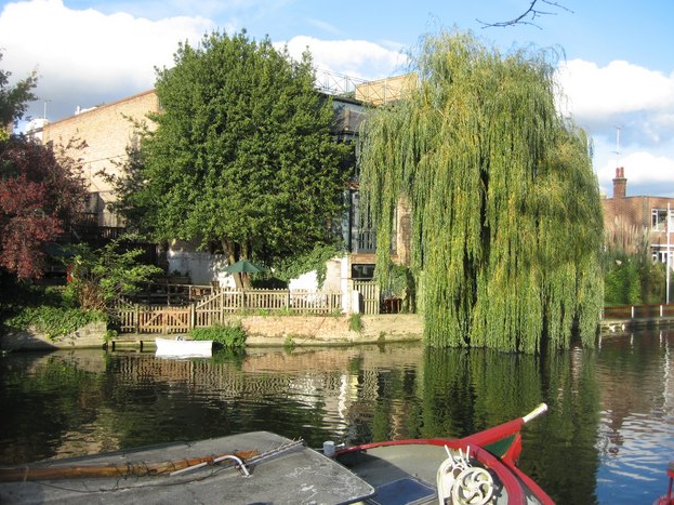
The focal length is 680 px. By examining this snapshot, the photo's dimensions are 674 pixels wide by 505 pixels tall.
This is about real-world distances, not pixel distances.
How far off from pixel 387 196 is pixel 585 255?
7.19m

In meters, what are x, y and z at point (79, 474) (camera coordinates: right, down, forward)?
(-2.37, 2.04, 6.22)

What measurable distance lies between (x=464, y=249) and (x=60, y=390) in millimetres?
13243

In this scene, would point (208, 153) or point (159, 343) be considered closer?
point (159, 343)

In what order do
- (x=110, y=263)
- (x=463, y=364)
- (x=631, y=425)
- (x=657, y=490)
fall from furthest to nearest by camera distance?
1. (x=110, y=263)
2. (x=463, y=364)
3. (x=631, y=425)
4. (x=657, y=490)

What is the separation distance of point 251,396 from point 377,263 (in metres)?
10.4

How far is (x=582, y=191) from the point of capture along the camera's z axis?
23.0m

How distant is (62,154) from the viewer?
79.6ft

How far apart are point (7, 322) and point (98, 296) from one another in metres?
3.11

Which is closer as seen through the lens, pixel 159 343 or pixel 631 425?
pixel 631 425

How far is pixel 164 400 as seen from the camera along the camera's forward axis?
627 inches

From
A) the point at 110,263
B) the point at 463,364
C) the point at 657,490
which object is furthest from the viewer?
the point at 110,263

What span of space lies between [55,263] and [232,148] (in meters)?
9.33

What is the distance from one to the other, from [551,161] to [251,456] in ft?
59.3

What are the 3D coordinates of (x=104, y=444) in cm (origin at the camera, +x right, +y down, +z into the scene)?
(-419, 347, 1219)

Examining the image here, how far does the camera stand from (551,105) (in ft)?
73.6

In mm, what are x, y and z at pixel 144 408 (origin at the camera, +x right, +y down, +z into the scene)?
(-4309, 3487, 15135)

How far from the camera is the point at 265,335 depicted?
25667mm

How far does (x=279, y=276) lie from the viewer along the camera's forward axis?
3060 cm

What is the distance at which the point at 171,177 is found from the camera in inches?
1079

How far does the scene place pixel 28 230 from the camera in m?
20.8

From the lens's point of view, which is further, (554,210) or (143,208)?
(143,208)

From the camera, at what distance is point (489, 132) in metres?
21.9
